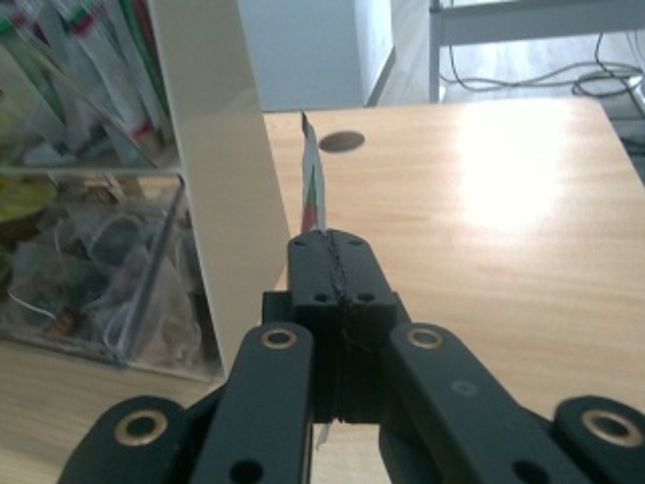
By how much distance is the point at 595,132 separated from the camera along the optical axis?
16.44 inches

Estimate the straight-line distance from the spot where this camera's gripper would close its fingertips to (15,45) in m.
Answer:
0.139

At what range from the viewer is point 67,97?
6.92 inches

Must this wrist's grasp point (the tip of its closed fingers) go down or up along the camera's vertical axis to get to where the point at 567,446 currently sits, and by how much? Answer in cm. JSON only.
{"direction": "down", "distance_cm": 1.7}

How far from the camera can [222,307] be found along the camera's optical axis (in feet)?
0.805

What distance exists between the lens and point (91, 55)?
159mm

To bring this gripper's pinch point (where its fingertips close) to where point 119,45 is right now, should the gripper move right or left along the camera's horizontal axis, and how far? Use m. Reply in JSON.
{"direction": "left", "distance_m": 0.080}

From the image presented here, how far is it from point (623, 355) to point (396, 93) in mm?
1984

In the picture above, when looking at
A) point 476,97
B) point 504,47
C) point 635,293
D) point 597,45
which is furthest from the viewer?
point 504,47

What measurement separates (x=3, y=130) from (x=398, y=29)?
9.780 ft

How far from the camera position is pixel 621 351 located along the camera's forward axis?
0.805 feet

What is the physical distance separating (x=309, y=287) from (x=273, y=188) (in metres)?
0.224

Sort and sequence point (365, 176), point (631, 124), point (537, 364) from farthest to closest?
point (631, 124)
point (365, 176)
point (537, 364)

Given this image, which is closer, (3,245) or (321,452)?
(321,452)

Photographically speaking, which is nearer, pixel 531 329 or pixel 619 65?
pixel 531 329

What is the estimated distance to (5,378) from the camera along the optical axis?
283mm

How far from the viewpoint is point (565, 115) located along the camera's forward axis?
0.449 m

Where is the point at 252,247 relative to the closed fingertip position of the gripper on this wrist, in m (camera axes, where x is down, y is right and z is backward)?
(-0.005, -0.045, -0.167)

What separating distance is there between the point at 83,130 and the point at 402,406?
0.193m

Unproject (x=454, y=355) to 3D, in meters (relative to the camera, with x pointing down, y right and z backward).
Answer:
(0.017, 0.020, -0.068)

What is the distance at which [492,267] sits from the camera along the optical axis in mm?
305

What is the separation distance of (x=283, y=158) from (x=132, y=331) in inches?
12.42

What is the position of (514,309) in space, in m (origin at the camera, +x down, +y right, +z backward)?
(0.041, 0.116, -0.275)

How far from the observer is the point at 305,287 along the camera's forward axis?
0.088 metres

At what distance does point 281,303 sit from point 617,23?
1965mm

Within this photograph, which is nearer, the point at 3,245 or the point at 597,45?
the point at 3,245

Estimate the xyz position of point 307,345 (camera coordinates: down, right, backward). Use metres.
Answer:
(0.016, -0.002, -0.069)
